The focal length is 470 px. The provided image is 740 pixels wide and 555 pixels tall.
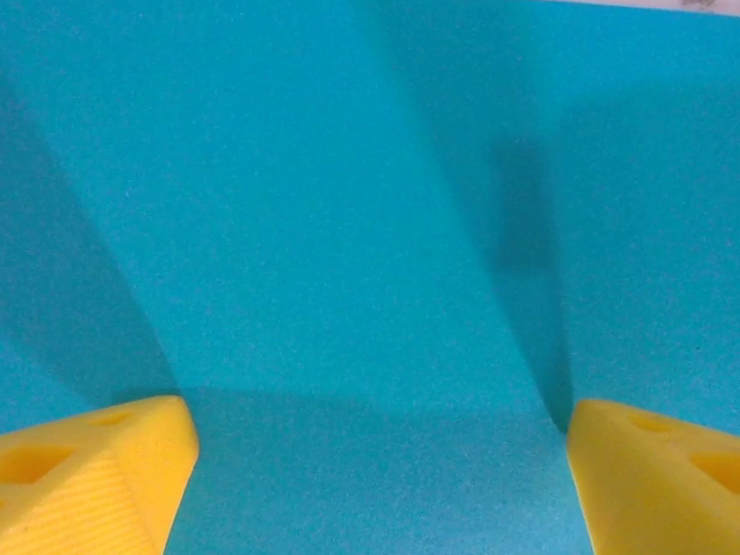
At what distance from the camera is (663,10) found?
8.2 centimetres

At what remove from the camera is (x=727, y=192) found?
0.09 metres

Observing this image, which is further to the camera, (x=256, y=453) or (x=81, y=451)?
(x=256, y=453)

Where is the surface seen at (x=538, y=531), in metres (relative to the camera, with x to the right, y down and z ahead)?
(0.035, 0.053, 0.097)

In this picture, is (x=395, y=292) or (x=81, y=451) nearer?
(x=81, y=451)

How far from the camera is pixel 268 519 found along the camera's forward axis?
0.313 feet

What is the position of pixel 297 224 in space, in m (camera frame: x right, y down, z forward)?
(-0.013, -0.010, 0.087)

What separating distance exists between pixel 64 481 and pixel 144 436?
0.02 metres

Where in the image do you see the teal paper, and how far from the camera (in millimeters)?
[352,230], 87 millimeters

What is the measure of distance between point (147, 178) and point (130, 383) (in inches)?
1.55

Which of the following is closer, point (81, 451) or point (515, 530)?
point (81, 451)

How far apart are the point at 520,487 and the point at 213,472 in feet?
0.20

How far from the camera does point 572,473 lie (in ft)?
0.31

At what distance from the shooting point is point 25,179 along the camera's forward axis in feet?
0.28

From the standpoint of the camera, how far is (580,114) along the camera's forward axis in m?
0.09

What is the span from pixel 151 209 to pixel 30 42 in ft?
0.11

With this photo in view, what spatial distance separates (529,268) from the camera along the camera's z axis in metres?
0.09

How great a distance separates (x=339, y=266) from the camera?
0.09m
